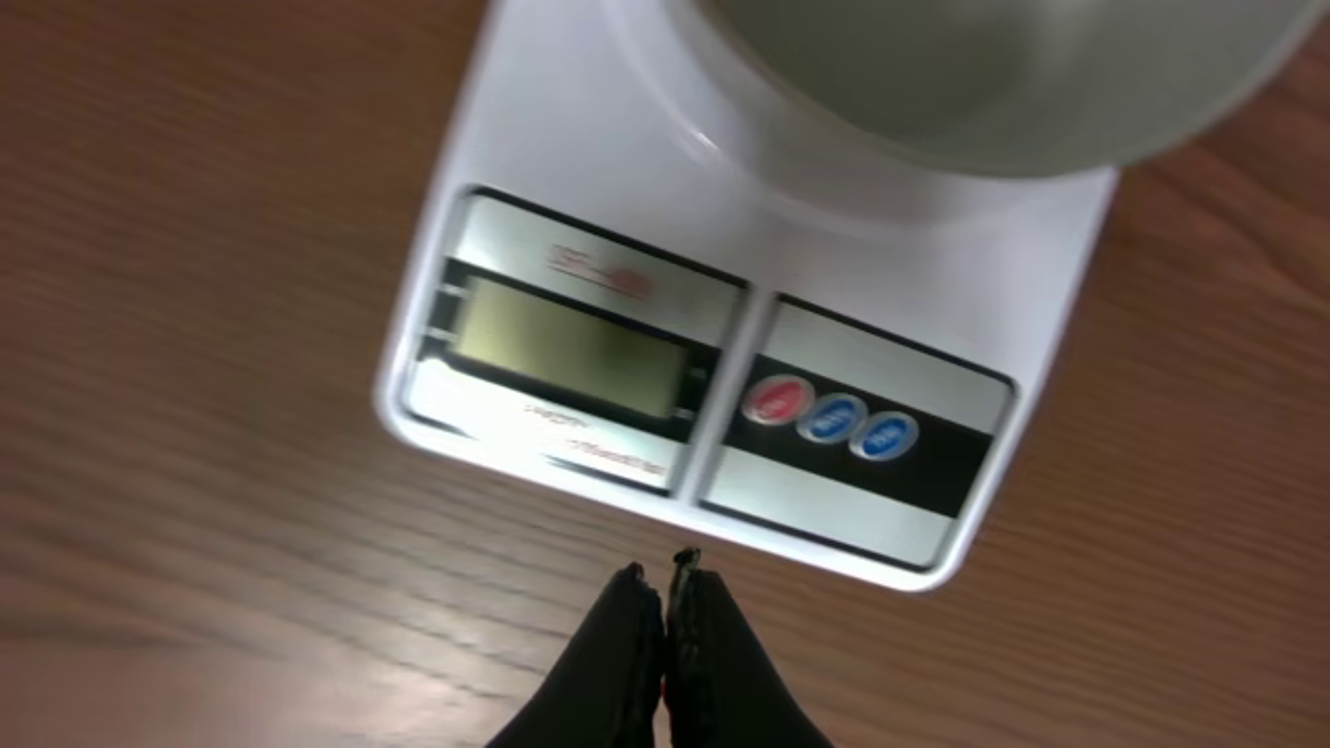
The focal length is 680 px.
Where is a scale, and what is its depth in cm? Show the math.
Position in the image: (732, 318)
Opposite edges: (434, 184), (1039, 385)
Size in the image = √((1039 - 434)² + (385 - 184)²) = 638 px
Physical size ≈ 15.2 cm
Distance = focal length · physical size / size in the image = 680 · 15.2 / 638 = 16.2 cm
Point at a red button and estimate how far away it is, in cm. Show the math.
Position in the image: (778, 402)
Opposite edges: (753, 388), (803, 413)
Size in the image = √((803 - 753)² + (413 - 388)²) = 56 px
Physical size ≈ 1.4 cm
Distance = focal length · physical size / size in the image = 680 · 1.4 / 56 = 17.0 cm
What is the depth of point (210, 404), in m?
0.16
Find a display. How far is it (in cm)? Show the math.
Position in the image: (524, 333)
Opposite edges: (463, 314), (679, 382)
Size in the image = √((679 - 463)² + (382 - 314)²) = 226 px
Physical size ≈ 5.2 cm
Distance = focal length · physical size / size in the image = 680 · 5.2 / 226 = 15.6 cm
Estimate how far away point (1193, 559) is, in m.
0.20
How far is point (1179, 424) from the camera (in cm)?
19.9
